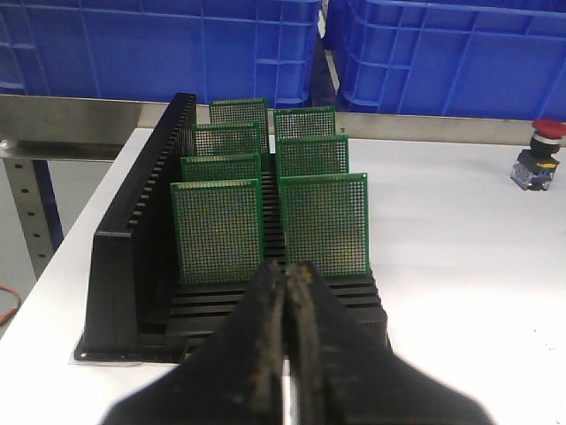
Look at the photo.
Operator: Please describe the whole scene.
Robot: A black slotted rack stands on a white surface, holding thin green mesh panels in two rows. A small object with a red top sits off to the right, and large blue plastic containers fill the background behind a metal rail. A dark, blurry shape, probably part of the gripper, pokes in at the bottom.
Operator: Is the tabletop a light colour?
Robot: Yes, it's white.
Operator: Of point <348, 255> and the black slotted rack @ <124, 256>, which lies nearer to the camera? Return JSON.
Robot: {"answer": "black slotted rack @ <124, 256>"}
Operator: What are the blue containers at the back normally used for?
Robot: Storing or carrying items
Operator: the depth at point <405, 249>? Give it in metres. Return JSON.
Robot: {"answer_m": 0.401}
